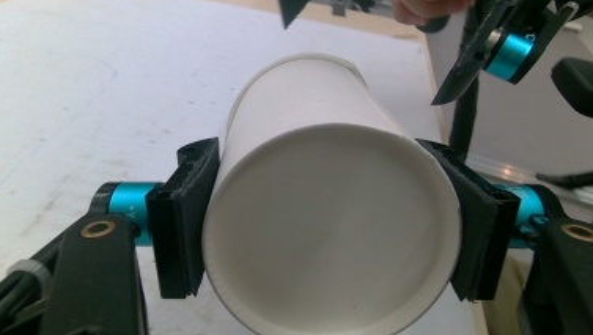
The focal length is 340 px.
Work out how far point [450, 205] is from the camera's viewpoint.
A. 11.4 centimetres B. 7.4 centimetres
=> B
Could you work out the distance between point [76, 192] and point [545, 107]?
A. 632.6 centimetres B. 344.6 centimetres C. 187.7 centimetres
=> C
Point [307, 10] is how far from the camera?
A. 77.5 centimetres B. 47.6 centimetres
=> B
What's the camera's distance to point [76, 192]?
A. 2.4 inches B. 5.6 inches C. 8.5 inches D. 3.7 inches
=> C
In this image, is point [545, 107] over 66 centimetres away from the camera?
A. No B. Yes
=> B
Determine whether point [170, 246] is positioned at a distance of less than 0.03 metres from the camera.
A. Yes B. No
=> B
